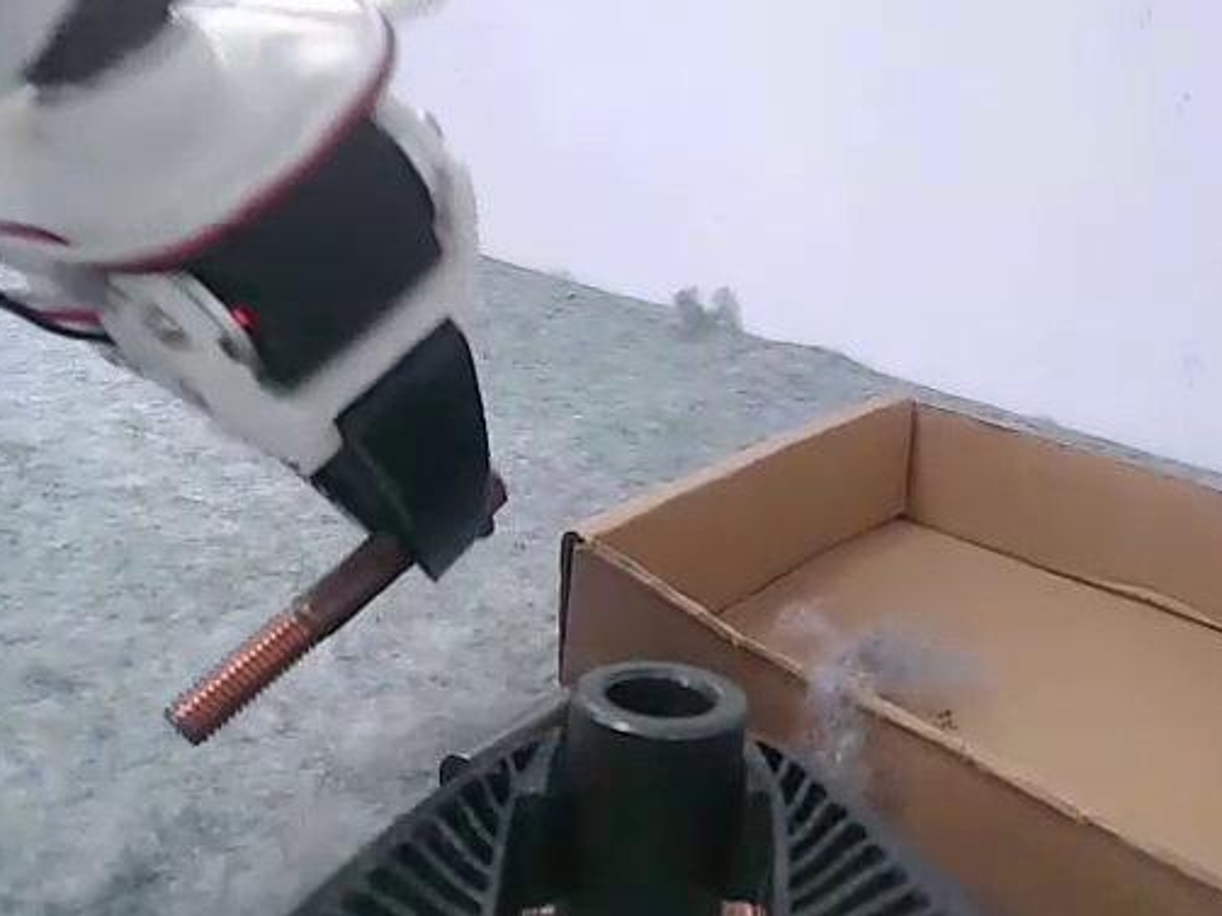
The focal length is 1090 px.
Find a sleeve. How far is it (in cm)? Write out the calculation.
Pixel: (645, 854)
Endpoints: (564, 837), (745, 857)
Apparent span = √((745 - 564)² + (857 - 837)²) = 182 px
Actual span ≈ 1.8 cm
Distance from the camera = focal length × actual span / apparent span = 1090 × 1.8 / 182 = 10.8 cm
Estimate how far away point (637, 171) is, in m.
0.523
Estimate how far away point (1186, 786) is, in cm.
23.7
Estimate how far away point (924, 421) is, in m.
0.326
